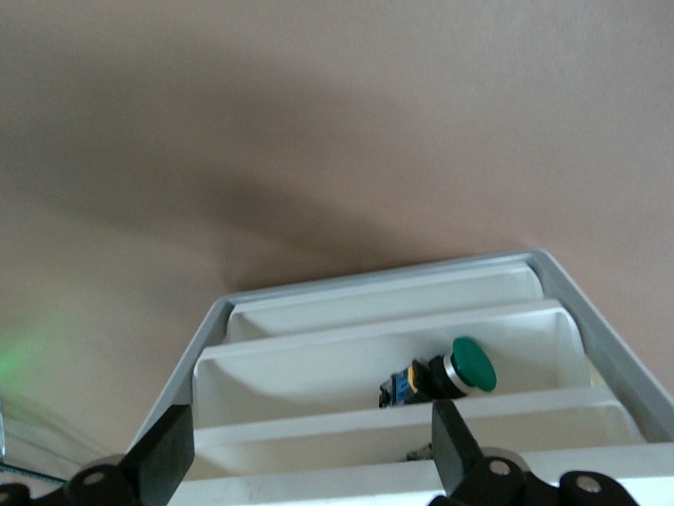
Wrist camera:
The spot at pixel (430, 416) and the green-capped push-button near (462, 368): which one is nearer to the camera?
The spot at pixel (430, 416) is the nearer one.
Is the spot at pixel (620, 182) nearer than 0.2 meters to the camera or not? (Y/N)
N
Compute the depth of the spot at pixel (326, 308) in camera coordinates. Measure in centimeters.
It's roughly 34.4 centimeters from the lens.
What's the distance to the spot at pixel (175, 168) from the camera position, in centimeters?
Looks like 32.2 centimeters.
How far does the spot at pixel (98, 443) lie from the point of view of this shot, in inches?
Roughly 20.1 inches from the viewpoint.
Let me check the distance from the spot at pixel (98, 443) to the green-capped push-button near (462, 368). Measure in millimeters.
Roughly 487 millimeters in a straight line.
